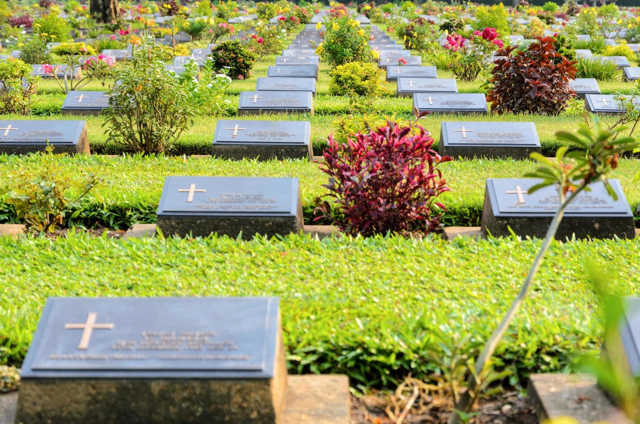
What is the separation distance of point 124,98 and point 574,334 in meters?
4.80

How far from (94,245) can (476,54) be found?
371 inches

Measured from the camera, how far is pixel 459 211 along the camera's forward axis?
16.5ft

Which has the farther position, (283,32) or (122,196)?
(283,32)

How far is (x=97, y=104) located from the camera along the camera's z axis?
8.89 m

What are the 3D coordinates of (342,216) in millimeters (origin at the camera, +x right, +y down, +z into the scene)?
(166, 37, 4938)

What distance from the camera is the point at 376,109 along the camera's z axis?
348 inches

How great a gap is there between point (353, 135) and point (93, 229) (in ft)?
7.62

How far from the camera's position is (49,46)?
14469 millimetres

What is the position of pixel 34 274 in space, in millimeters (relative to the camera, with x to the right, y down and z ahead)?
(-1655, 365, 3848)

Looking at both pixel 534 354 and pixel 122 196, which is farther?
pixel 122 196

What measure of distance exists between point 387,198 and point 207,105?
472cm

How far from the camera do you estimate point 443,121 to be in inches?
274

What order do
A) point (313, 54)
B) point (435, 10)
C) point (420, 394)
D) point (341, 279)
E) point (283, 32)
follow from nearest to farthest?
1. point (420, 394)
2. point (341, 279)
3. point (313, 54)
4. point (283, 32)
5. point (435, 10)

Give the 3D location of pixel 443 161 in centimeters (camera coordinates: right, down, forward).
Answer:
(83, -34, 446)

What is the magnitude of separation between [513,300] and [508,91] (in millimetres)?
5889

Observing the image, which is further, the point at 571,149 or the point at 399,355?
the point at 571,149

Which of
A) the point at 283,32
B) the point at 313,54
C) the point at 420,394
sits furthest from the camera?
the point at 283,32

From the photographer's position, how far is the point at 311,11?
28.5 meters

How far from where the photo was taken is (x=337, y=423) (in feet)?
8.28

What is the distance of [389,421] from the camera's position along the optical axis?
268 centimetres

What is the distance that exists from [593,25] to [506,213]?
1942 centimetres

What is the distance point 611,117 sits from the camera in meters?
8.61
